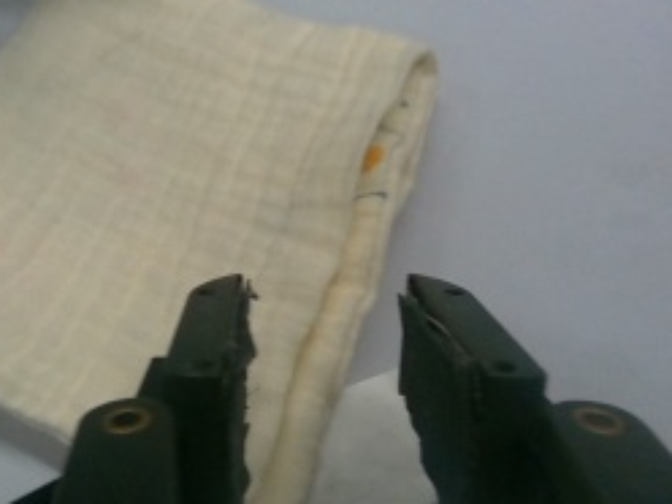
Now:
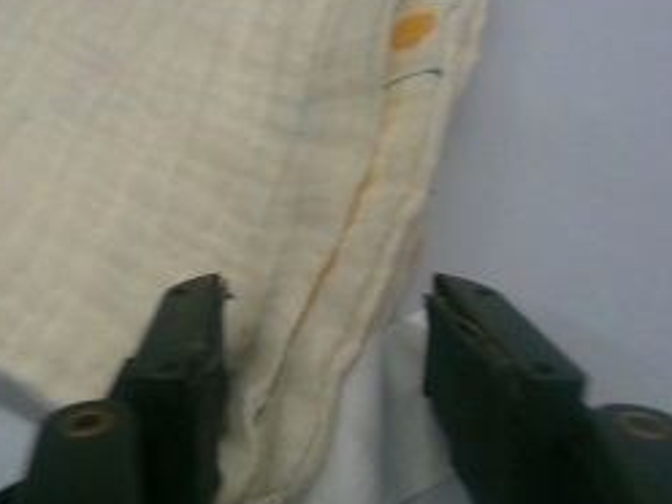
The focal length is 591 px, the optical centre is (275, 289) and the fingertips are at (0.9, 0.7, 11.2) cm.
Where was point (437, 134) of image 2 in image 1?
[383, 246]
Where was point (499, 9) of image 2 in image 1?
[436, 140]
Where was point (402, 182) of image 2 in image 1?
[359, 286]
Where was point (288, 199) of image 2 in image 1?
[273, 278]
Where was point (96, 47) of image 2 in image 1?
[115, 161]
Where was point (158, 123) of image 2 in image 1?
[167, 226]
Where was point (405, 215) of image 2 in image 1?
[362, 310]
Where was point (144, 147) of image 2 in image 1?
[156, 246]
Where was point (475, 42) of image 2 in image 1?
[412, 173]
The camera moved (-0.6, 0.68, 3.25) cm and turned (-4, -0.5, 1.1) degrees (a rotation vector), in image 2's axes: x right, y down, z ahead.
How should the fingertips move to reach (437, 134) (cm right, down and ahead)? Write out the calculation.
Match in image 1: (383, 246)
Lens distortion: small
With the camera's turn undone = (383, 246) rotated by (4, 0.5, -1.1) degrees = (388, 202)
Disparity in y = 202 - 134 = 68 px
Pixels from centre = 202 - 289 = -87 px
Depth = (focal length * move down - pixels from centre * move ahead) / disparity = (591 * 0.68 - (-87) * 3.25) / 68 = (401.88 - (-282.75)) / 68 = 684.63 / 68 = 10.1 cm
Right of the camera = (x - centre x) * depth / focal length = (437 - 275) * 10.1 / 591 = 2.8 cm
Down from the camera = (y - centre y) * depth / focal length = (134 - 289) * 10.1 / 591 = -2.6 cm
From the fingertips = (right, down, depth) - fingertips = (2.8, -2.6, 10.1) - (0.9, 0.7, 11.2) = (1.9, -3.3, -1.1) cm
Between the fingers? no
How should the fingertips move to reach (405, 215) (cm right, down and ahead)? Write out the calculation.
Match in image 1: (362, 310)
Lens distortion: small
With the camera's turn undone = (362, 310) rotated by (4, 0.5, -1.1) degrees = (367, 267)
Disparity in y = 267 - 215 = 52 px
Pixels from centre = 267 - 289 = -22 px
Depth = (focal length * move down - pixels from centre * move ahead) / disparity = (591 * 0.68 - (-22) * 3.25) / 52 = (401.88 - (-71.5)) / 52 = 473.38 / 52 = 9.1 cm
Right of the camera = (x - centre x) * depth / focal length = (405 - 275) * 9.1 / 591 = 2.0 cm
Down from the camera = (y - centre y) * depth / focal length = (215 - 289) * 9.1 / 591 = -1.1 cm
From the fingertips = (right, down, depth) - fingertips = (2.0, -1.1, 9.1) - (0.9, 0.7, 11.2) = (1.1, -1.8, -2.1) cm
Between the fingers? no
